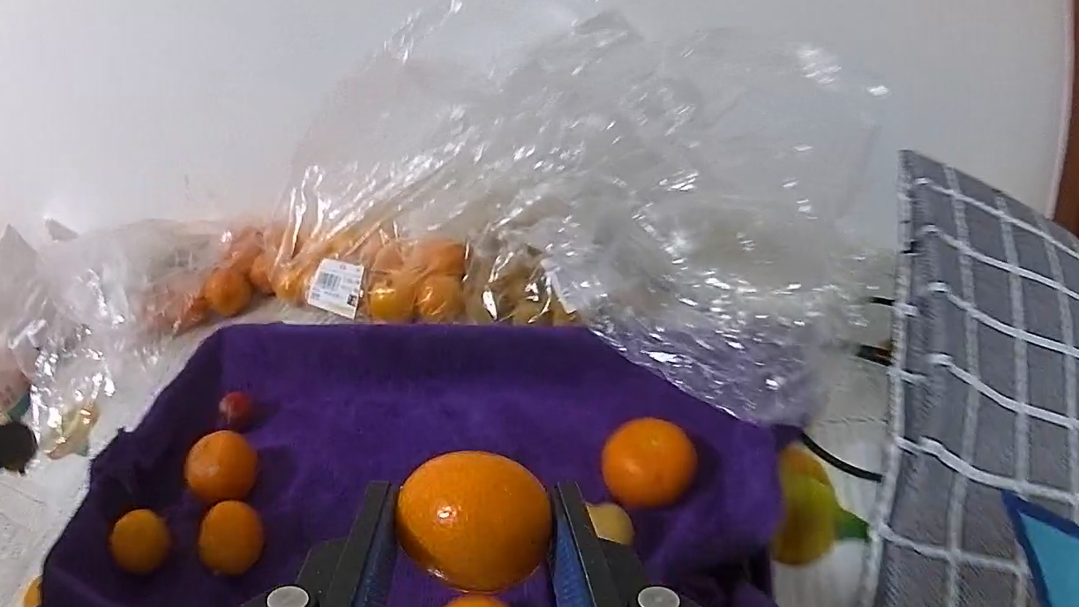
Q1. Give your best guess for how wide the orange fruit at (474, 516) is. (in cm)
A1. roughly 3.1 centimeters

Q2. Which is closer: the orange fruit at (474, 516), the purple towel?
A2. the orange fruit

